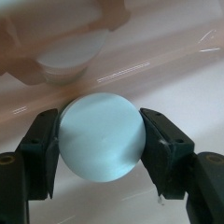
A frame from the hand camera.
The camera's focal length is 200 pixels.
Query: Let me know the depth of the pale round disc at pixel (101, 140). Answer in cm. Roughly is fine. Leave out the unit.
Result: 9
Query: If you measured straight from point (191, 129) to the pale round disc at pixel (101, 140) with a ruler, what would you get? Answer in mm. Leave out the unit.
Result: 98
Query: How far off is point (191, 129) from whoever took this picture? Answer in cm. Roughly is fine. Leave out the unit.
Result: 16
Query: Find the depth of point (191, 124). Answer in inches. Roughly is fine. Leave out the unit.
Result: 6
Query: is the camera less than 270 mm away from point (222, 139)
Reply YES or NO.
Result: YES.
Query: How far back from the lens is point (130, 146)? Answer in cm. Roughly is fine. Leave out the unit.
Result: 9
